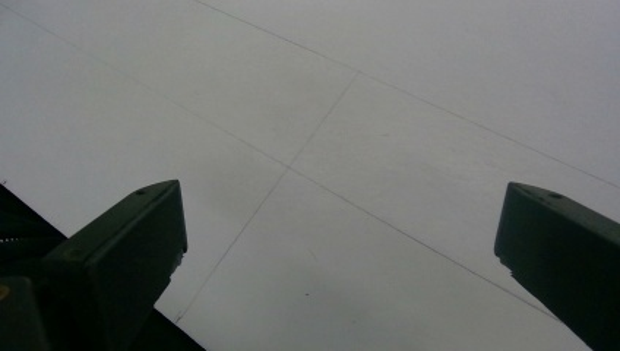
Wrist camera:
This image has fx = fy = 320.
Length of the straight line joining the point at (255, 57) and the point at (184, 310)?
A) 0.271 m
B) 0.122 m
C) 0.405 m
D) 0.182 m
D)
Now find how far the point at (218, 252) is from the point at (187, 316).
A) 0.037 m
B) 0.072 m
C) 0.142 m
A)
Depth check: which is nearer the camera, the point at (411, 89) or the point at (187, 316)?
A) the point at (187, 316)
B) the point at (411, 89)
A)
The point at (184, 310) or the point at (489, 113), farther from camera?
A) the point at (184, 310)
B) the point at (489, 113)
B)
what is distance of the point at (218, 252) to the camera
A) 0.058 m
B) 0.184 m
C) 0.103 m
B)
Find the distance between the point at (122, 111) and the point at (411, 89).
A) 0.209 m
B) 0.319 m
A)
